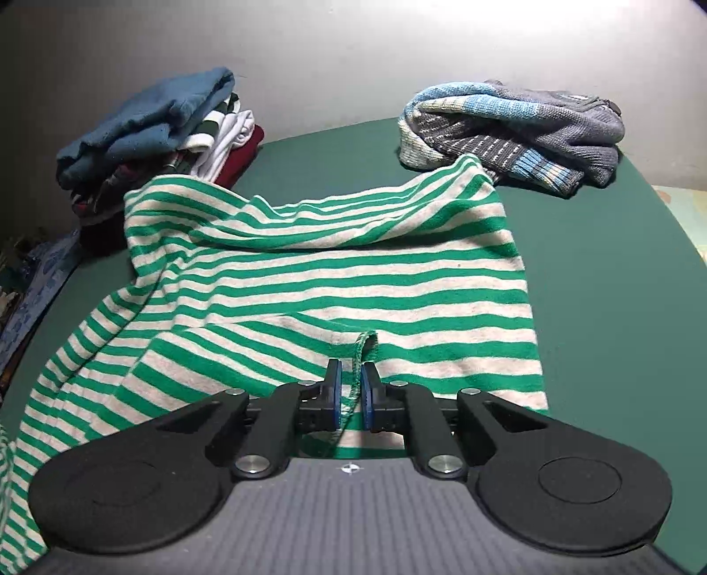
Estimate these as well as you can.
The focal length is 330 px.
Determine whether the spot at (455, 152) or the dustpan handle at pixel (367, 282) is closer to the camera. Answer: I can't see the dustpan handle here.
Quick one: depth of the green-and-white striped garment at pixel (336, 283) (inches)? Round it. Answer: 9 inches.
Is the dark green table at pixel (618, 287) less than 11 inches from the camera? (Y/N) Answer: Y.
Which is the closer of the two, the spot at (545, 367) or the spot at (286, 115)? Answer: The spot at (545, 367).
